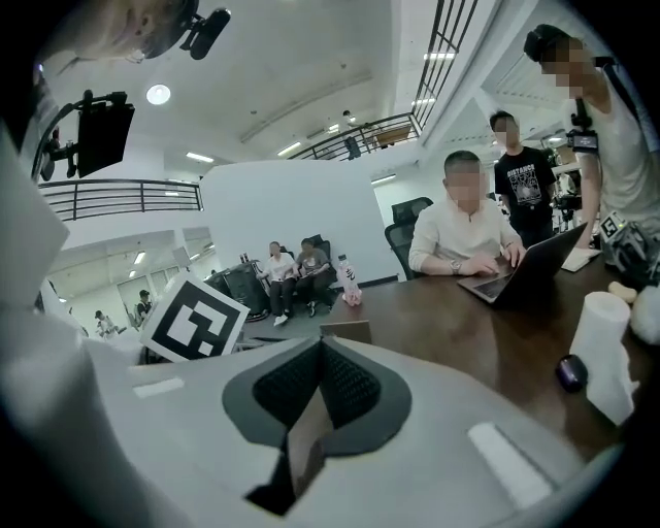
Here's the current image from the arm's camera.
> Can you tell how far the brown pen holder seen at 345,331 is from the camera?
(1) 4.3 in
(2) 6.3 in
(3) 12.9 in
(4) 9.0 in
4
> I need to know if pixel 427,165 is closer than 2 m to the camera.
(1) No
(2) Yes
1
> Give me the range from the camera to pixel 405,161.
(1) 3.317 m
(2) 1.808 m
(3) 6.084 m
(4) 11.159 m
1
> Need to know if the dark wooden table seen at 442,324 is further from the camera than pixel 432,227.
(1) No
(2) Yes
1
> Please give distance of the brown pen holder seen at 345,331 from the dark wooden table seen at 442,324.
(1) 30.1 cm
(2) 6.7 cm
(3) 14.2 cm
1
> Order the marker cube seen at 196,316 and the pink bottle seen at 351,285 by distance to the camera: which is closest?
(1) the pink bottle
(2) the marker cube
2
